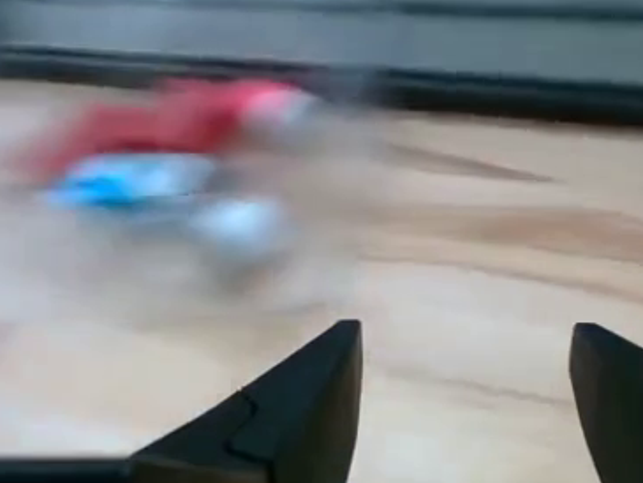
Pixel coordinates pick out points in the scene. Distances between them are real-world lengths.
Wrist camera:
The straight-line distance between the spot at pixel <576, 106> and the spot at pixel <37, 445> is 329 mm.
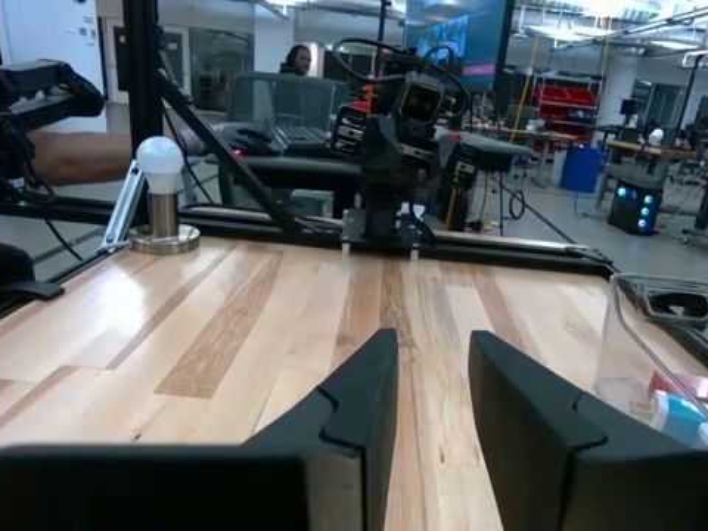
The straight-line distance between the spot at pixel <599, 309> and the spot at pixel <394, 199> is 335 mm.
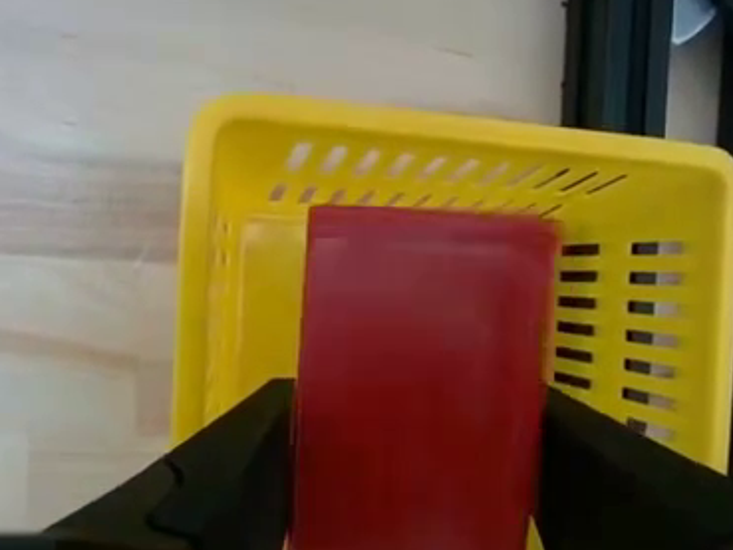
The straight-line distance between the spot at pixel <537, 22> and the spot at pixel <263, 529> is 165 mm.
